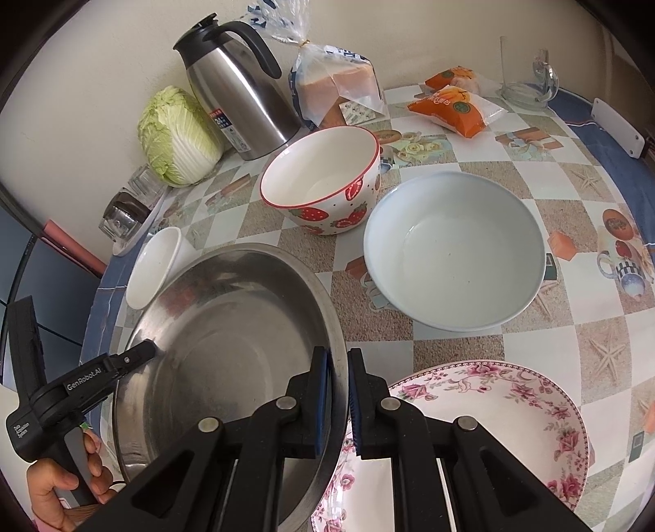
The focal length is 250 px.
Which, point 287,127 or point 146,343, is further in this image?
point 287,127

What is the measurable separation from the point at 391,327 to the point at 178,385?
0.192 m

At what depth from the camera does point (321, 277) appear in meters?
0.219

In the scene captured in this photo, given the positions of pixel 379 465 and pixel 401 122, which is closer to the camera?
pixel 379 465

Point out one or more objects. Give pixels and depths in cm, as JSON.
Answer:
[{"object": "bread bag", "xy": [336, 86], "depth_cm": 24.4}, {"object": "strawberry bowl", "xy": [324, 183], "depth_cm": 26.4}, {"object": "steel thermos", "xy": [237, 90], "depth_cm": 27.0}, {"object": "large steel basin", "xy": [229, 351], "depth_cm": 18.4}, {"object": "floral plate", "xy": [522, 429], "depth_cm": 10.6}, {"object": "pale blue bowl", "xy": [455, 254], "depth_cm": 16.5}]

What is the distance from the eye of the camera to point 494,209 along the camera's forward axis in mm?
140

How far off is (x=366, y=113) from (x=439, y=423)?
1.220 feet

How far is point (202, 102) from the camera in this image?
0.284 meters

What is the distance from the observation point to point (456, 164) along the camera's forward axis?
22.0 cm

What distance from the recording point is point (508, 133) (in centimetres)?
21.1

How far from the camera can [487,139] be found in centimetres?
21.9

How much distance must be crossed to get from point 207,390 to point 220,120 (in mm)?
382

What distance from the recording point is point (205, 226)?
0.337m

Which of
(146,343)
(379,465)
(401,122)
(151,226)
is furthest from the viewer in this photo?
(151,226)

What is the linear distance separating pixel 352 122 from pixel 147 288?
37.1 cm

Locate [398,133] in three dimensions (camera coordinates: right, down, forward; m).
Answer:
(0.086, -0.201, 0.273)

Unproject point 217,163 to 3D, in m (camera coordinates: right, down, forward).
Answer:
(-0.243, -0.267, 0.448)

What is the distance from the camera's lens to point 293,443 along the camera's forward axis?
0.065 m
